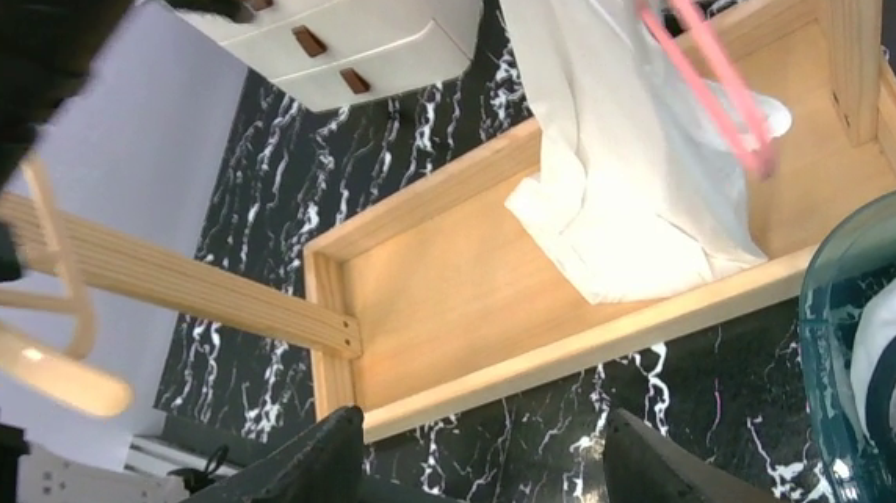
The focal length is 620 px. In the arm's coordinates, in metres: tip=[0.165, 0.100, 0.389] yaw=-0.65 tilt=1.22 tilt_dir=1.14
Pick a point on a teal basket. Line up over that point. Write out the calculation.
Teal basket: at (888, 494)
Spot straight below the gripper: (743, 486)
Offset right in the picture ~ 0.093 m
Offset up in the picture ~ -0.010 m
Picture right, in the arm's axes = (cos(yaw), sin(yaw)) = (cos(-0.65), sin(-0.65)) = (0.796, -0.605)
Picture up, in the arm's axes = (-sin(yaw), cos(yaw)) = (0.605, 0.796)
Move = offset right * picture right + offset up * picture up = 0.093 * (0.796, -0.605) + (-0.010) * (0.605, 0.796) = (0.068, -0.064) m
Goal = tip + move = (0.165, 0.100) + (0.068, -0.064) = (0.233, 0.036) m
Distance to move = sqrt(0.068**2 + (-0.064)**2) = 0.093 m
Lined up already (within 0.02 m)? 0.093 >= 0.02, so no
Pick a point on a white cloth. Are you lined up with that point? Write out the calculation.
White cloth: at (633, 207)
Spot straight below the gripper: (743, 486)
Offset right in the picture ~ -0.060 m
Offset up in the picture ~ 0.242 m
Picture right, in the arm's axes = (cos(yaw), sin(yaw)) = (cos(-0.65), sin(-0.65)) = (0.796, -0.605)
Picture up, in the arm's axes = (-sin(yaw), cos(yaw)) = (0.605, 0.796)
Move = offset right * picture right + offset up * picture up = -0.060 * (0.796, -0.605) + 0.242 * (0.605, 0.796) = (0.099, 0.229) m
Goal = tip + move = (0.165, 0.100) + (0.099, 0.229) = (0.264, 0.329) m
Distance to move = sqrt(0.099**2 + 0.229**2) = 0.249 m
Lined up (within 0.02 m)? 0.249 >= 0.02, so no
